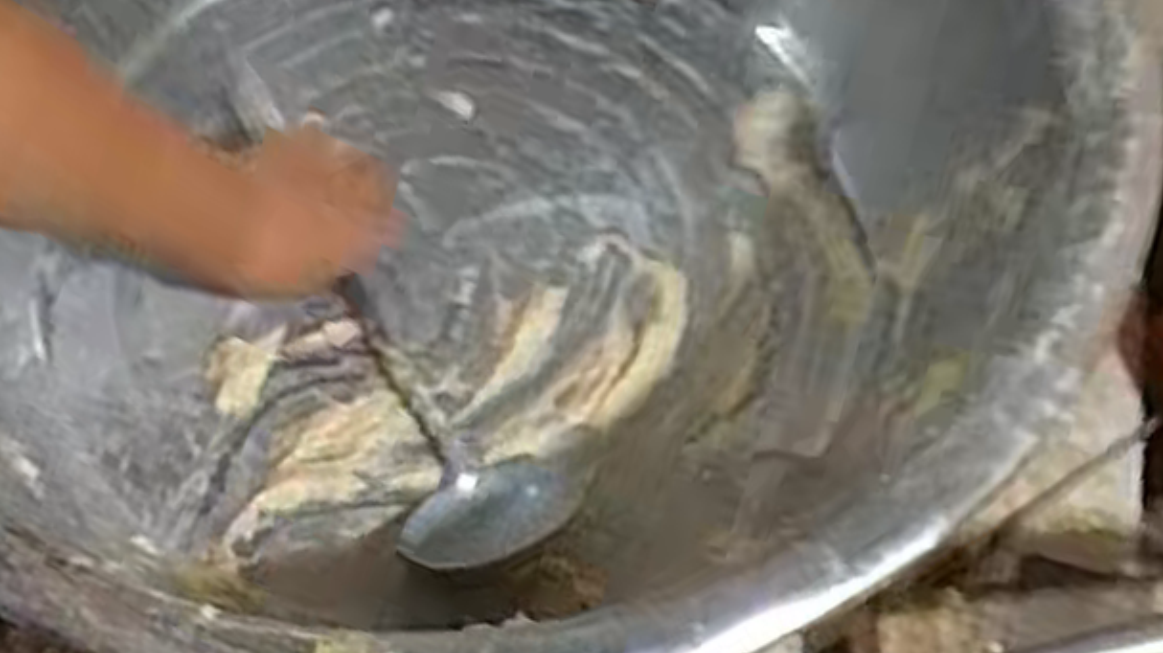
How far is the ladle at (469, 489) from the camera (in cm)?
74.8
